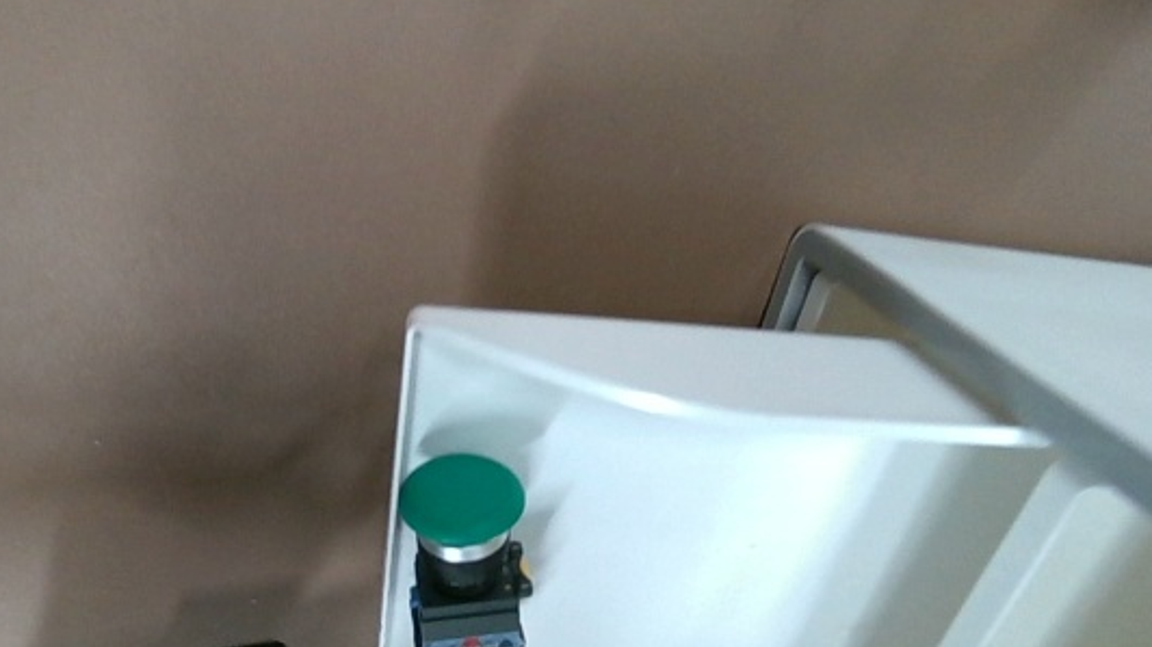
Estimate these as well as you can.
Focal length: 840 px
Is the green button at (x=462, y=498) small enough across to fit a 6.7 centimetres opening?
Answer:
yes
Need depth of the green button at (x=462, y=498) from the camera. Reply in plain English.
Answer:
The camera is 25.3 centimetres from the green button at (x=462, y=498).
